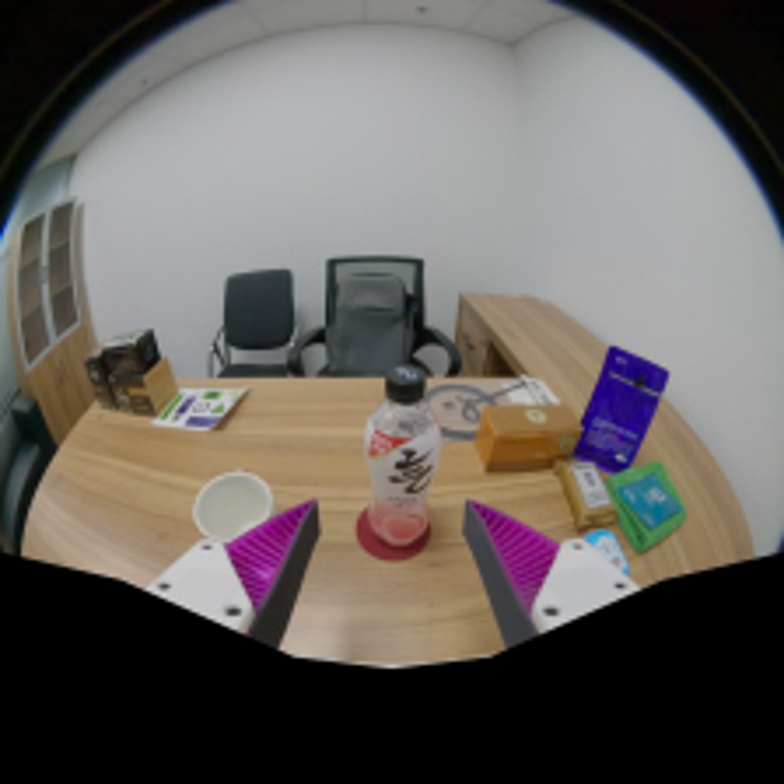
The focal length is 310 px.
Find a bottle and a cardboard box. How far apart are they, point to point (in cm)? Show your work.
Bottle: at (400, 435), depth ~ 23.0 cm
Cardboard box: at (509, 435), depth ~ 38.6 cm
Difference in the image plane ~ 15.2 cm
Depth difference = 38.6 - 23.0 = 15.6 cm
Total distance = sqrt(difference in the image plane**2 + depth difference**2) = sqrt(15.2**2 + 15.6**2) = 21.8 cm
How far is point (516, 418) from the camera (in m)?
0.409
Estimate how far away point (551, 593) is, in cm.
6.4
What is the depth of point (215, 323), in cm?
161.6
